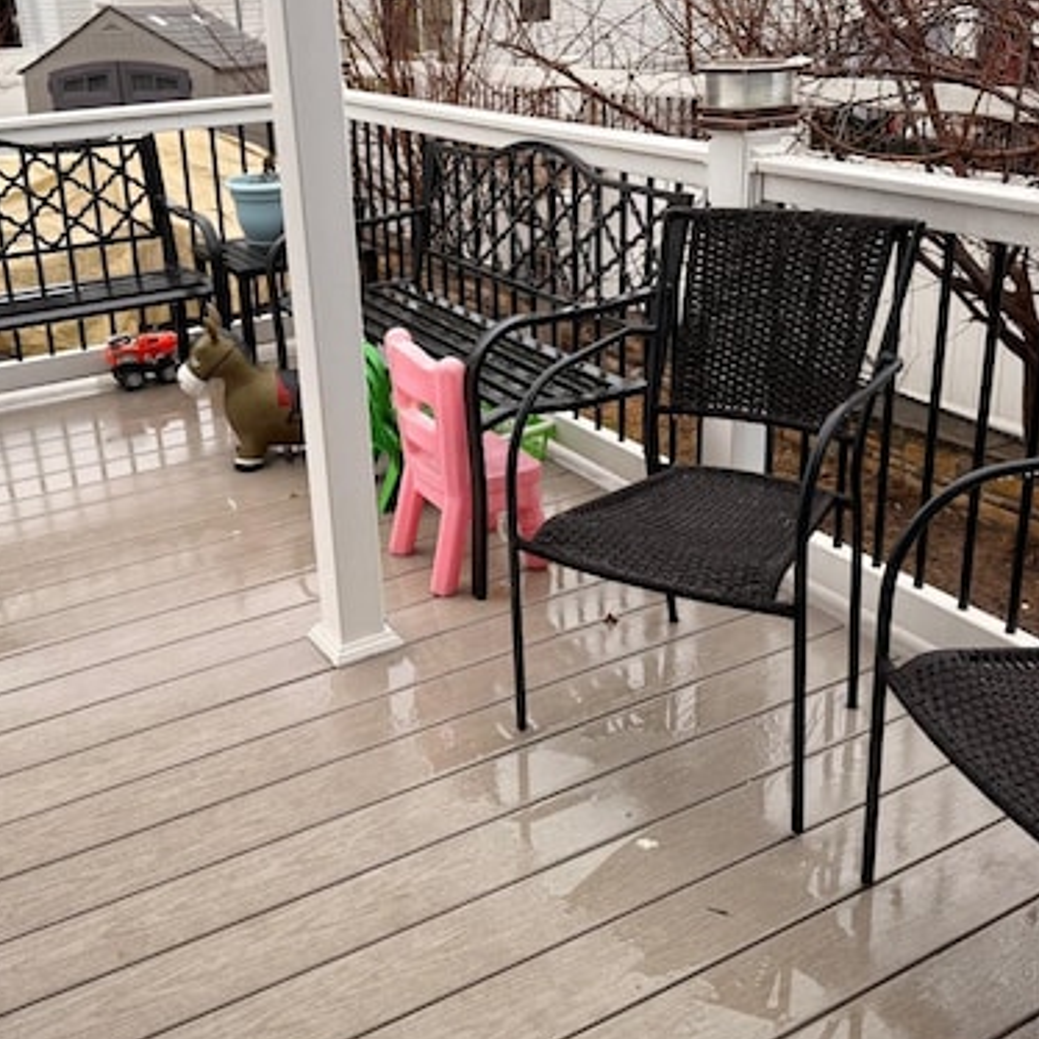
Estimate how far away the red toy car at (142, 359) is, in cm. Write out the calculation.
Opposite edges: (105, 358), (180, 358)
True size ≈ 26.2 cm
Size in pixels = 180 − 105 = 75 px
Focal length ≈ 1260 px
Depth = focal length × true size ÷ size in pixels = 1260 × 26.2 ÷ 75 = 440.2 cm
